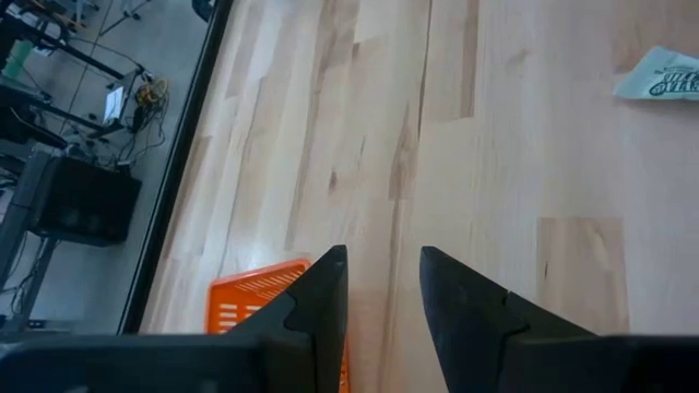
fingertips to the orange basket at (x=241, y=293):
0.23 meters
